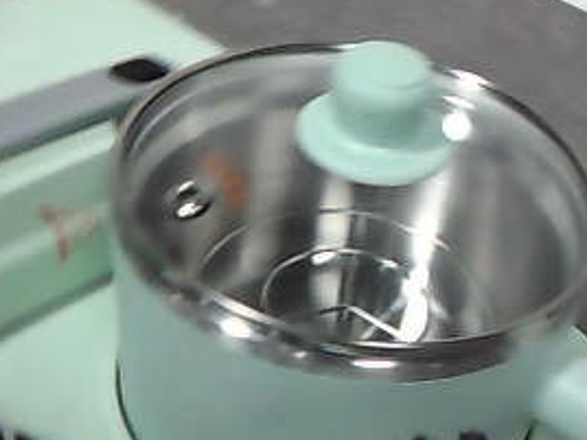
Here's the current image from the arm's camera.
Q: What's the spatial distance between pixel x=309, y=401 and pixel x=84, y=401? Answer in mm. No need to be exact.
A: around 111mm
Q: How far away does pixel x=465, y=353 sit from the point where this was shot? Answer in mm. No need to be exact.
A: around 266mm
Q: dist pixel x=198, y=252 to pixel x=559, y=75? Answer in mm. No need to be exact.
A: around 403mm
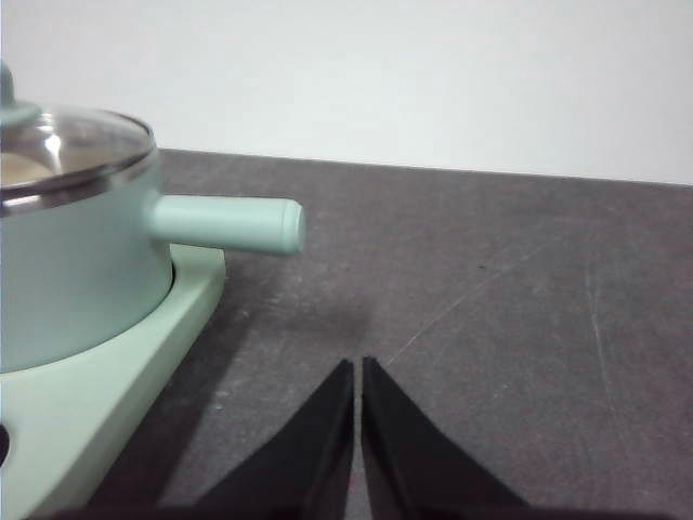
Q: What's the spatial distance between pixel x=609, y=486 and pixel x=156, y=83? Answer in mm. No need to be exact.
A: around 716mm
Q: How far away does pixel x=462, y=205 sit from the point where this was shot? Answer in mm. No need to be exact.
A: around 588mm
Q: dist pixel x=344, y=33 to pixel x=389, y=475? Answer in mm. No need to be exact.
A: around 657mm
